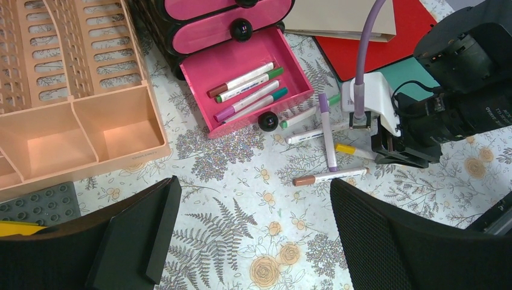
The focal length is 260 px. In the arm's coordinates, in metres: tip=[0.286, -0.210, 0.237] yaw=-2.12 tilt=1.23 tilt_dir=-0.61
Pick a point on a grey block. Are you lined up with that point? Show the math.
Grey block: pixel (42, 205)
Going straight down, the gripper lands at: (227, 216)
Error right in the image ~ -0.229 m
Error up in the image ~ 0.008 m
Image right, in the arm's axes = (cos(yaw), sin(yaw)) = (cos(-2.12), sin(-2.12)) = (-0.522, -0.853)
Image up, in the arm's axes = (-sin(yaw), cos(yaw)) = (0.853, -0.522)
Move = error right * image right + error up * image up = -0.229 * (-0.522, -0.853) + 0.008 * (0.853, -0.522) = (0.126, 0.191) m
Goal = tip + move = (0.286, -0.210) + (0.126, 0.191) = (0.412, -0.019) m
Distance to move = sqrt(0.126**2 + 0.191**2) = 0.229 m
Lined up (within 0.02 m)? 0.229 >= 0.02, so no
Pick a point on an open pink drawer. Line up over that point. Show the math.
Open pink drawer: pixel (199, 69)
Going straight down, the gripper lands at: (227, 216)
Error right in the image ~ -0.053 m
Error up in the image ~ 0.219 m
Image right, in the arm's axes = (cos(yaw), sin(yaw)) = (cos(-2.12), sin(-2.12)) = (-0.522, -0.853)
Image up, in the arm's axes = (-sin(yaw), cos(yaw)) = (0.853, -0.522)
Move = error right * image right + error up * image up = -0.053 * (-0.522, -0.853) + 0.219 * (0.853, -0.522) = (0.214, -0.069) m
Goal = tip + move = (0.286, -0.210) + (0.214, -0.069) = (0.500, -0.279) m
Distance to move = sqrt(0.214**2 + (-0.069)**2) = 0.225 m
Already lined up (within 0.02 m)? 0.225 >= 0.02, so no
